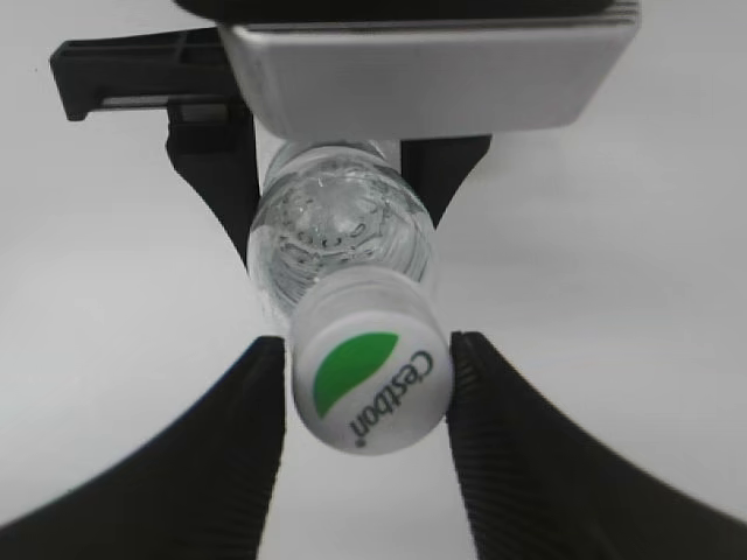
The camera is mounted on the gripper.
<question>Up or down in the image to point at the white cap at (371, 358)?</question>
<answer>up</answer>
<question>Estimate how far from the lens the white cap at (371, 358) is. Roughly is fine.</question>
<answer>10 cm</answer>
